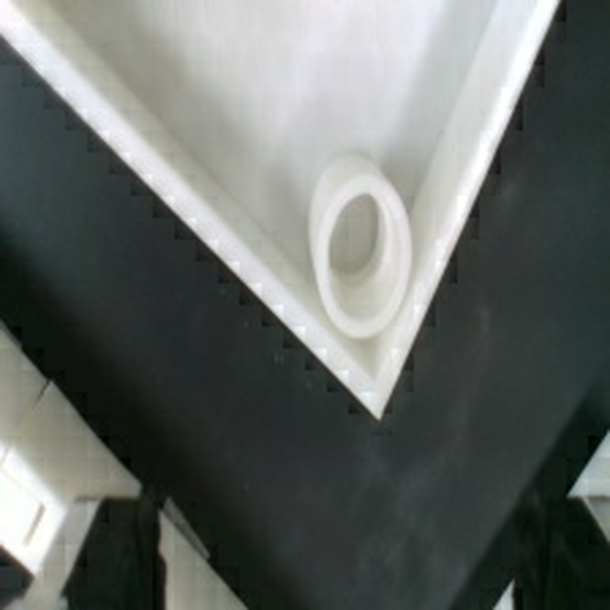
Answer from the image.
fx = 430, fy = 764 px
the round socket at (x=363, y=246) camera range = 0.17 m
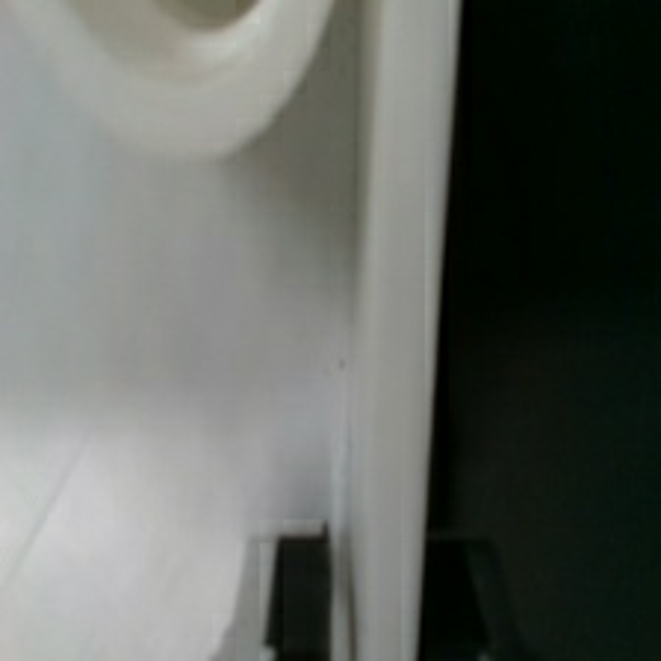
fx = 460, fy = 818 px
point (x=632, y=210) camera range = 0.08 m
